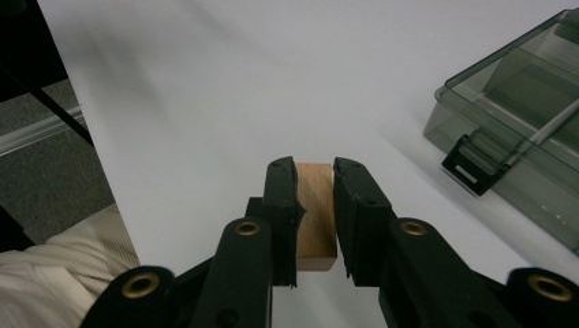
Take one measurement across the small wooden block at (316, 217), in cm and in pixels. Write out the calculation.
True span ≈ 3.5 cm
Edge pixels: (315, 163), (317, 271)
Span in pixels = √((317 − 315)² + (271 − 163)²) = 108 px
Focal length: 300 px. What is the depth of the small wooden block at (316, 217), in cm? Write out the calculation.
Depth = focal length × true span / span in pixels = 300 × 3.5 / 108 = 9.7 cm
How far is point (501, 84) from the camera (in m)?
0.193
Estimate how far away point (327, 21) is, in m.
0.276
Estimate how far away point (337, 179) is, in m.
0.089
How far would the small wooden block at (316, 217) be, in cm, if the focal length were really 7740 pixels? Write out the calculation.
Depth = focal length × true span / span in pixels = 7740 × 3.5 / 108 = 250.8 cm
